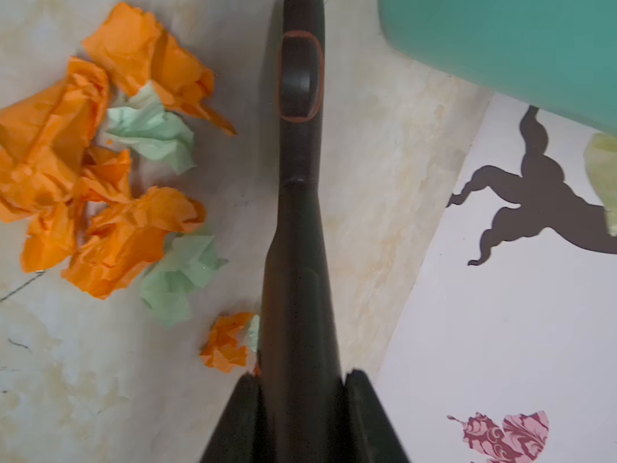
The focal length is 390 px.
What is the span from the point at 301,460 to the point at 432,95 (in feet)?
1.17

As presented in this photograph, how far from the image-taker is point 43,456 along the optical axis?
0.851 ft

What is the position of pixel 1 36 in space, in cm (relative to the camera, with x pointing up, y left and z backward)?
(7.0, 11.8, -13.7)

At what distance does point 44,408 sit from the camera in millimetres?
241

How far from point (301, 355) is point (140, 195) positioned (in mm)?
159

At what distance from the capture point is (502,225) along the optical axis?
0.54 meters

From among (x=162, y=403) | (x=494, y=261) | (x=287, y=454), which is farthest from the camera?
(x=494, y=261)

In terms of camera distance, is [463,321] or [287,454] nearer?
[287,454]

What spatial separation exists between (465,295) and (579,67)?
45.4 centimetres

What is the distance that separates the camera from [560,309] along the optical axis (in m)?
0.51

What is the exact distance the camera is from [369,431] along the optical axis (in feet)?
0.26

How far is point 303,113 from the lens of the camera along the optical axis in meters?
0.14

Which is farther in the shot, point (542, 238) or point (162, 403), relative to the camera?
point (542, 238)

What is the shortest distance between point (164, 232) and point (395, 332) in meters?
0.54

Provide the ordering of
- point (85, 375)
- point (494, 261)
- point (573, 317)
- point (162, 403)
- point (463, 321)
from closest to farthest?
point (85, 375) → point (162, 403) → point (573, 317) → point (494, 261) → point (463, 321)

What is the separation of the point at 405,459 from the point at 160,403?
285 millimetres

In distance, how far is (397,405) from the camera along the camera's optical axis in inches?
27.79

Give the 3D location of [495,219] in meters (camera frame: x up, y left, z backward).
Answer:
(0.019, -0.258, -0.540)

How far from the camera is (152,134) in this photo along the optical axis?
0.19 m

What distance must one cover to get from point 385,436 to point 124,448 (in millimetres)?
301

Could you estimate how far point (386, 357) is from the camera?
70.3cm

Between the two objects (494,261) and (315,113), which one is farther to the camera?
(494,261)

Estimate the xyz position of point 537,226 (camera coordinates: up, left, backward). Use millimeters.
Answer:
(10, -297, -510)
